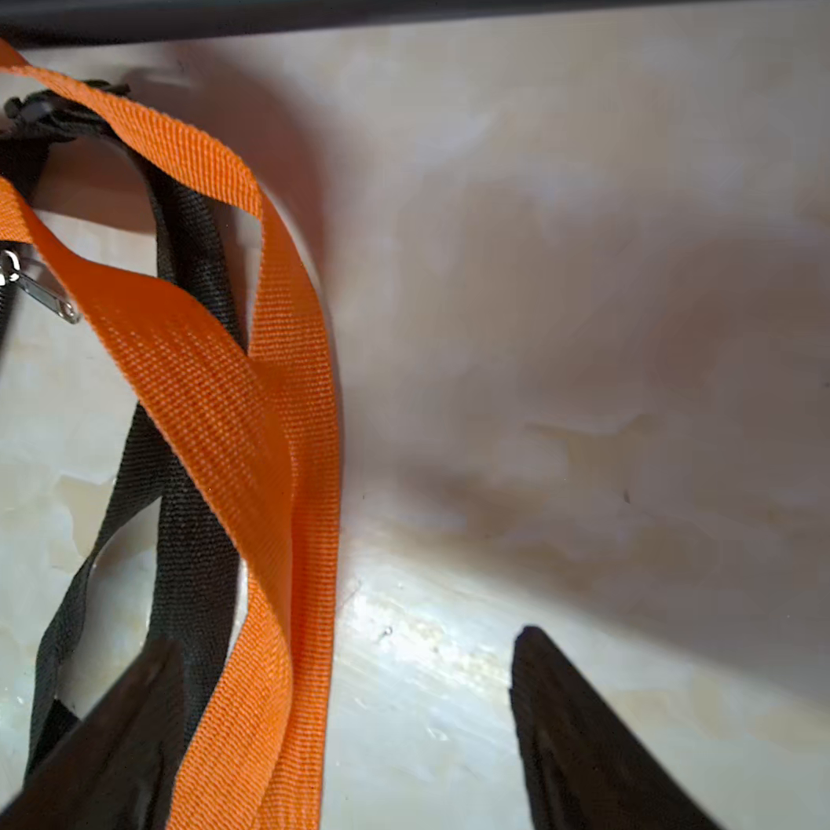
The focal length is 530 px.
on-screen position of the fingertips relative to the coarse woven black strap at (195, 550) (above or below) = Below
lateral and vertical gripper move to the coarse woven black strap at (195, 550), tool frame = Left 44 mm, down 24 mm
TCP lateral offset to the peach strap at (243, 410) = Left 24 mm
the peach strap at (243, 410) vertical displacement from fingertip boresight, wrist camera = Up 26 mm
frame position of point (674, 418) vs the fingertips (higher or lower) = Higher
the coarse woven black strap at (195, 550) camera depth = 152 mm
